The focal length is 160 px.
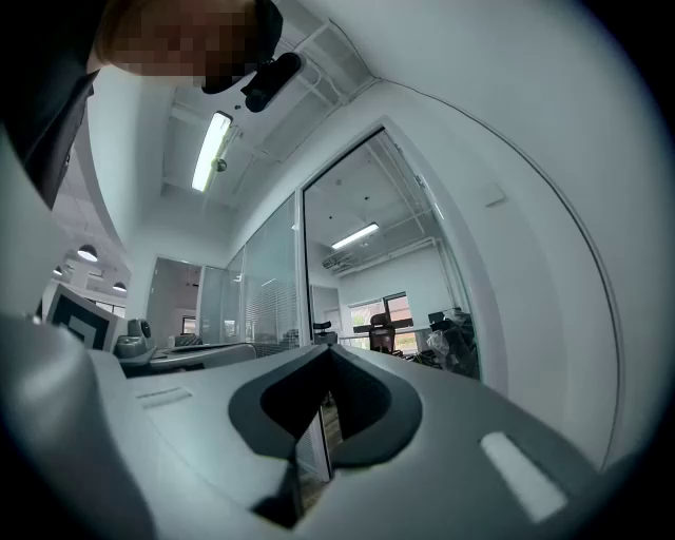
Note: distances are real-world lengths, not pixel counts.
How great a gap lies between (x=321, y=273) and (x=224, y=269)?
10.086 ft

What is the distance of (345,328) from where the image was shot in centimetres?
530.7

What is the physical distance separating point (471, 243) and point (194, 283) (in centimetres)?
392.7

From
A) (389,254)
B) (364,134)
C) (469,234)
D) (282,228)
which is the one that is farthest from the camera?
(389,254)

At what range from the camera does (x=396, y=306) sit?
4.705 m

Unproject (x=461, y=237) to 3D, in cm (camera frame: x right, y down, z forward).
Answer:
(49.9, -11.6, 53.0)

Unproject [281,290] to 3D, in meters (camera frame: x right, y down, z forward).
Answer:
(-0.452, 0.196, 1.290)

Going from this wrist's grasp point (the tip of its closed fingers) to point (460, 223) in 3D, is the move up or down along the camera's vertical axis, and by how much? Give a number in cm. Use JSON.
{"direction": "up", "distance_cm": 23.2}

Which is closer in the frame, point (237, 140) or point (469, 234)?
point (469, 234)

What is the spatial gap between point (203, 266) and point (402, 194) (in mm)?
4434

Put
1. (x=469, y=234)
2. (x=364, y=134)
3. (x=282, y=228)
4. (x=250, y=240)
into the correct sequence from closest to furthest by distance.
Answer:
(x=469, y=234)
(x=364, y=134)
(x=282, y=228)
(x=250, y=240)

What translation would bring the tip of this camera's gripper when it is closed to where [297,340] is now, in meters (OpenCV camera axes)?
(-0.248, 0.449, 0.919)

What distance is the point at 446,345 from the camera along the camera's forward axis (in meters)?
1.976

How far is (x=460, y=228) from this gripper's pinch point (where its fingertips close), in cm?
69.9

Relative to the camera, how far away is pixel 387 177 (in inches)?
115.44

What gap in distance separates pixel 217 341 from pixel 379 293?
4511 mm

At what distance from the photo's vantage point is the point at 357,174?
283.3cm

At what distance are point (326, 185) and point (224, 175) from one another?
2.039m

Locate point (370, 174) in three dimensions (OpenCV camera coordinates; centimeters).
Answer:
(70.2, -182.6, 284.9)

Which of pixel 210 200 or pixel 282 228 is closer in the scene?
pixel 282 228

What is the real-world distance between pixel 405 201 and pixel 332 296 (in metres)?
3.748

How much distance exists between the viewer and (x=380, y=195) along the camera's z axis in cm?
345.1

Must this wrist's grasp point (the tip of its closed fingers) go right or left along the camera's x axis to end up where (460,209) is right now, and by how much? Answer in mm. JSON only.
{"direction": "right", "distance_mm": 526}

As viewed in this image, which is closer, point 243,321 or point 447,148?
point 447,148

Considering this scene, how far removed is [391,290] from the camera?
15.694ft

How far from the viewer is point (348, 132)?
1.119 metres

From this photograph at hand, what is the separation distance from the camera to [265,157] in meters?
2.000
